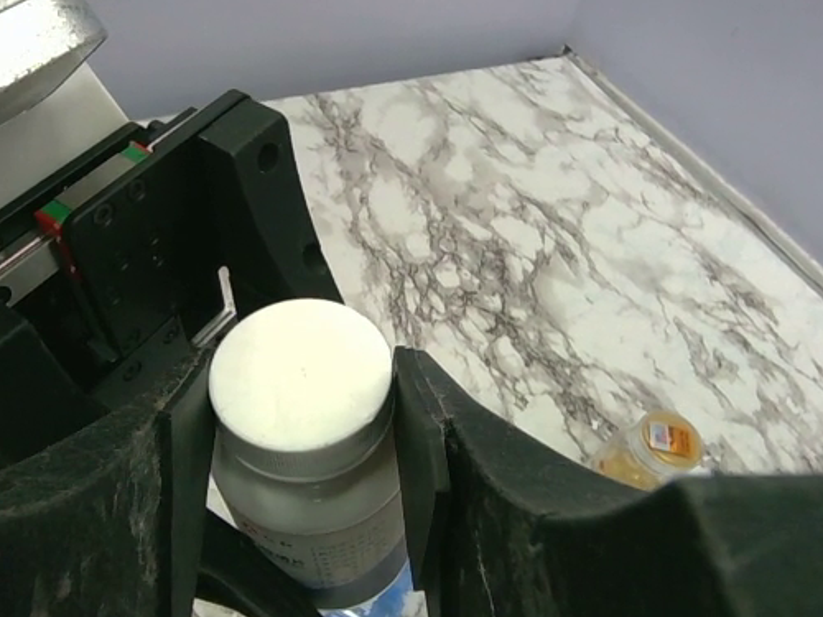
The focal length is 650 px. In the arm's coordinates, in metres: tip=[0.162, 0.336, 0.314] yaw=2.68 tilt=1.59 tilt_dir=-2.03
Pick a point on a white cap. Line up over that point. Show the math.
White cap: pixel (302, 371)
Spot straight below the gripper: (306, 362)
Gap right in the image ~ -0.002 m
Gap up in the image ~ -0.010 m
Image right, in the arm's axes = (cos(yaw), sin(yaw)) = (cos(2.68), sin(2.68)) = (-0.895, 0.445)
Image up, in the arm's axes = (-sin(yaw), cos(yaw)) = (-0.445, -0.895)
Move = gap right * image right + gap up * image up = -0.002 * (-0.895, 0.445) + (-0.010) * (-0.445, -0.895) = (0.006, 0.008) m
Goal = tip + move = (0.162, 0.336) + (0.006, 0.008) = (0.168, 0.344) m
Length of the move = sqrt(0.006**2 + 0.008**2) = 0.010 m
Lined up already (within 0.02 m)? 0.010 < 0.02, so yes
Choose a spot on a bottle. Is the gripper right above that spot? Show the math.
Bottle: pixel (305, 468)
Spot straight below the gripper: (306, 362)
Gap right in the image ~ 0.000 m
Gap up in the image ~ -0.029 m
Image right, in the arm's axes = (cos(yaw), sin(yaw)) = (cos(2.68), sin(2.68)) = (-0.895, 0.445)
Image up, in the arm's axes = (-sin(yaw), cos(yaw)) = (-0.445, -0.895)
Move = gap right * image right + gap up * image up = 0.000 * (-0.895, 0.445) + (-0.029) * (-0.445, -0.895) = (0.013, 0.026) m
Goal = tip + move = (0.162, 0.336) + (0.013, 0.026) = (0.175, 0.362) m
Length of the move = sqrt(0.013**2 + 0.026**2) = 0.029 m
Lined up (within 0.02 m)? 0.029 >= 0.02, so no
